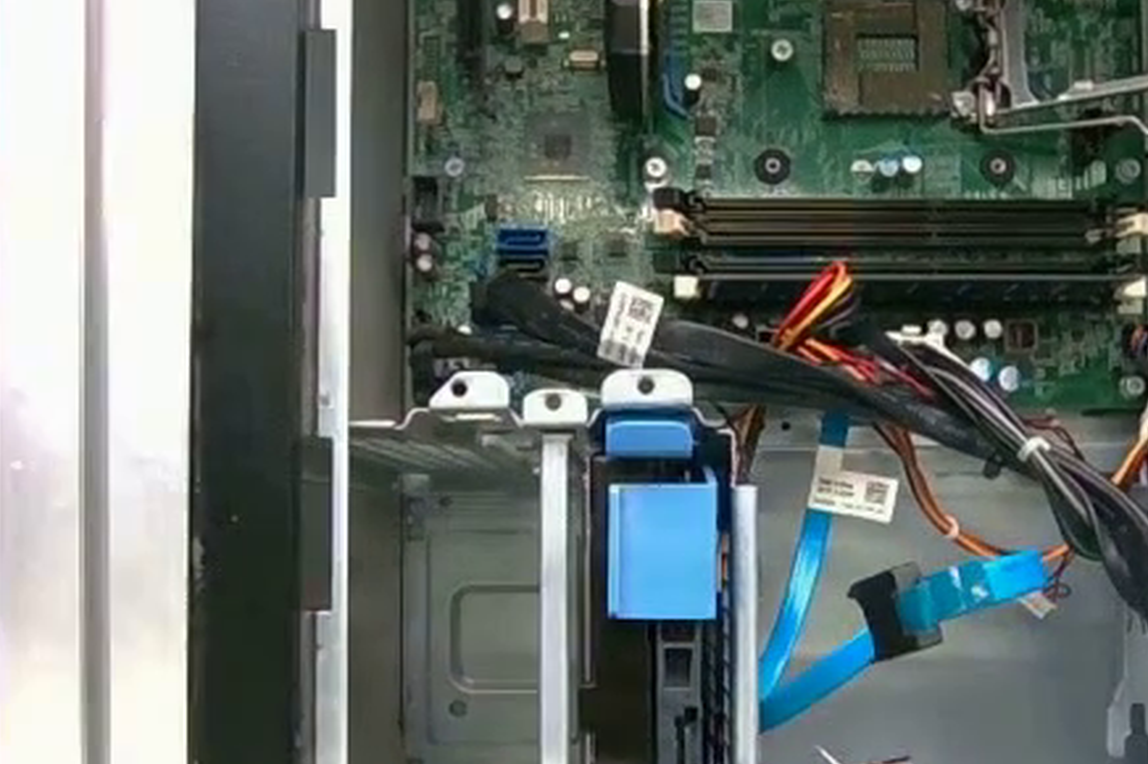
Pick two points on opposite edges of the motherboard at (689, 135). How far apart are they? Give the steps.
Actual span ≈ 24.1 cm
Edges: (414, 135), (1144, 135)
Span in the image = 1144 − 414 = 730 px
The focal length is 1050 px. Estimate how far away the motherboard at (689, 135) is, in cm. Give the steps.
Distance = focal length × actual span ÷ span in the image = 1050 × 24.1 ÷ 730 = 34.7 cm
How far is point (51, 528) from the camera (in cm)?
36.1
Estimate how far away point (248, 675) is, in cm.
18.5
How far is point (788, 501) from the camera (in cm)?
35.6
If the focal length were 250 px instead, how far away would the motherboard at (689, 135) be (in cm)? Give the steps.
Distance = focal length × actual span ÷ span in the image = 250 × 24.1 ÷ 730 = 8.3 cm
